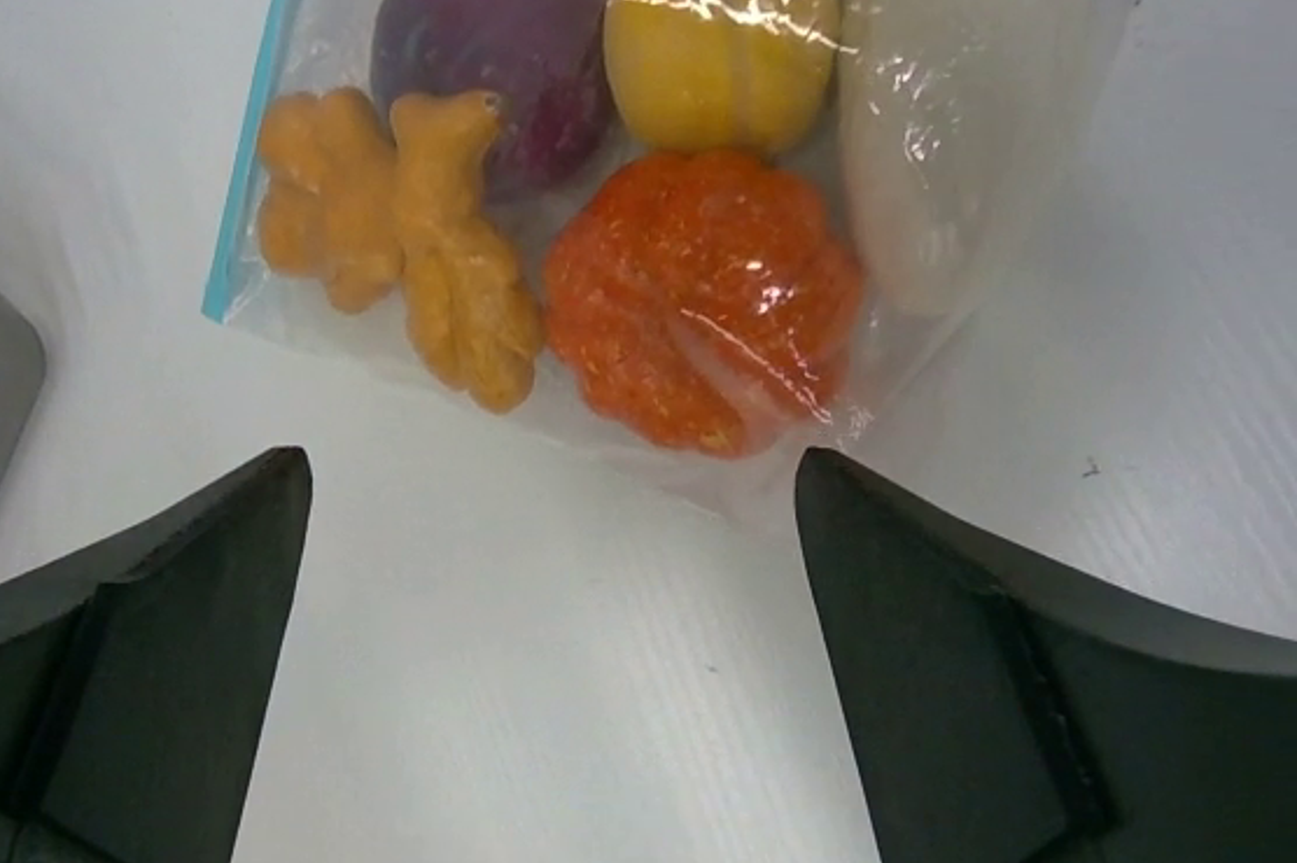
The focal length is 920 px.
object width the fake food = 7 cm
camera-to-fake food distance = 21 cm
